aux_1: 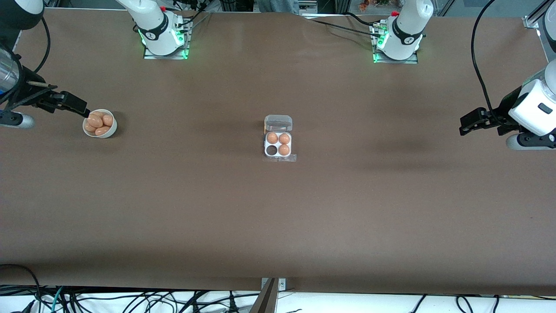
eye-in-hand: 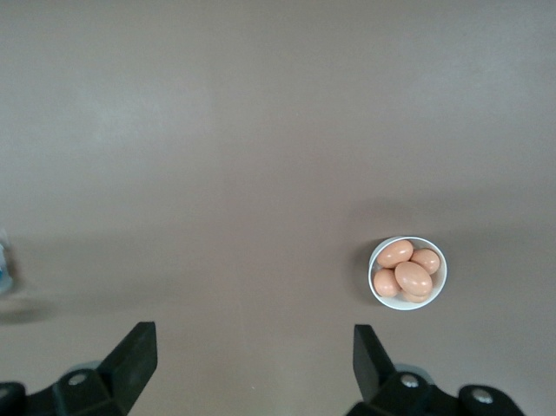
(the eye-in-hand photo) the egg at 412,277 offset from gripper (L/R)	Right 20 cm
